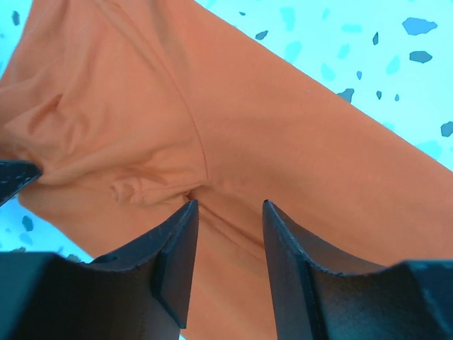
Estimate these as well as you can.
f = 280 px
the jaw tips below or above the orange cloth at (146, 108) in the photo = below
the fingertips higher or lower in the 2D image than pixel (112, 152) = lower
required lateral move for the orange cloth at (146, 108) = left
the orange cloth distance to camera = 9 inches
